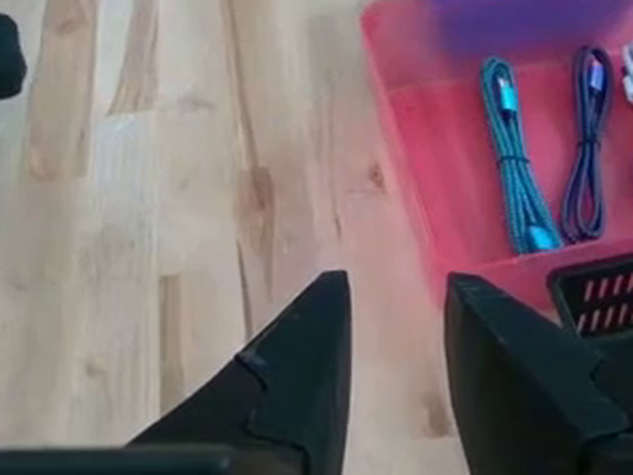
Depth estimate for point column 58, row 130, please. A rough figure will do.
18 inches

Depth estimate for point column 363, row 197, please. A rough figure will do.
16 inches

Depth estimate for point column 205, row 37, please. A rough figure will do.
19 inches

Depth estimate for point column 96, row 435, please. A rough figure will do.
13 inches

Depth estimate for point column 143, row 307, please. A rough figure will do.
15 inches

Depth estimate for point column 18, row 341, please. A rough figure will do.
14 inches

